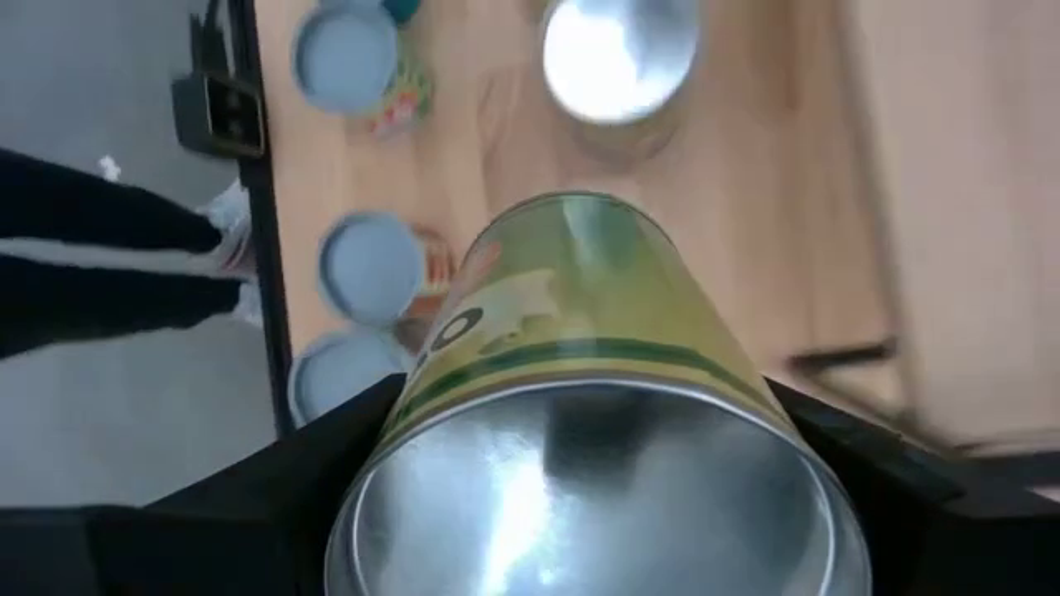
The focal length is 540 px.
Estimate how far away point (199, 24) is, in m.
0.34
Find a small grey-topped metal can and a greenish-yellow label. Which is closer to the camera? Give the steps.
Small grey-topped metal can: pixel (620, 43), depth ≈ 23.0 cm
Greenish-yellow label: pixel (616, 328), depth ≈ 7.4 cm
Comparison: 7.4 < 23.0
Closer to the camera: greenish-yellow label
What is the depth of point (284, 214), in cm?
36.9
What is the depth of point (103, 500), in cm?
139.8
